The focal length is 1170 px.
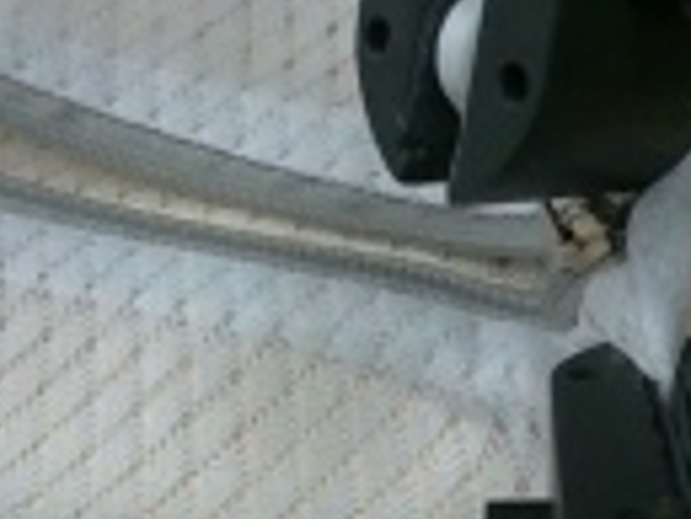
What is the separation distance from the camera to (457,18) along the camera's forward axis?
0.10 m

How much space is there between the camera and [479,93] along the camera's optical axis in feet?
0.31

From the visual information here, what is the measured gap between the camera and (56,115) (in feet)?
0.56

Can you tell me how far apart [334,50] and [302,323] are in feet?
0.16

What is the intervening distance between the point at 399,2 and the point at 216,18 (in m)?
0.07

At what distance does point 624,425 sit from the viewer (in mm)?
84

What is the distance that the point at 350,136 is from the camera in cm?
15.8

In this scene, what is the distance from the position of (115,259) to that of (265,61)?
1.39 inches

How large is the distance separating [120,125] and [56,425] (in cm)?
4.5

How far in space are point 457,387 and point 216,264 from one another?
43 mm

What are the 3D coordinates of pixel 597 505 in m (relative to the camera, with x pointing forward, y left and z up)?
(0.074, -0.016, -0.016)

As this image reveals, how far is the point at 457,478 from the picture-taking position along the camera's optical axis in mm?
110

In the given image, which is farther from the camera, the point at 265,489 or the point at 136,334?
the point at 136,334

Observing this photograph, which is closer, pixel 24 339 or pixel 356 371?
pixel 356 371

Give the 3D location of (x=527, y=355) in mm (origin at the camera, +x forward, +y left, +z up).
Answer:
(117, -19, -10)

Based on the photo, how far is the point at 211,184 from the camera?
0.16m

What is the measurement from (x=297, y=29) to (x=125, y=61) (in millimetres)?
25

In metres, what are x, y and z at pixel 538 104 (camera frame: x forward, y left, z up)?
(0.090, -0.015, 0.012)

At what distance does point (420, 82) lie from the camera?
0.10 meters

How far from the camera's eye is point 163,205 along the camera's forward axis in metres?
0.16
